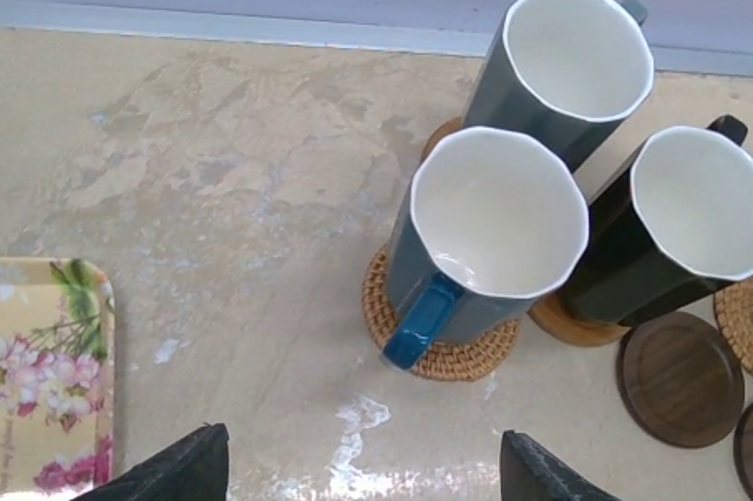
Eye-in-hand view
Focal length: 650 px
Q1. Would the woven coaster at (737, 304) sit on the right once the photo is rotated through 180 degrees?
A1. no

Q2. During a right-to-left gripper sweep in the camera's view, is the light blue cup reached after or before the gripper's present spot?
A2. before

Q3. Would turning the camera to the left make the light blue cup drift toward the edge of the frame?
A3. yes

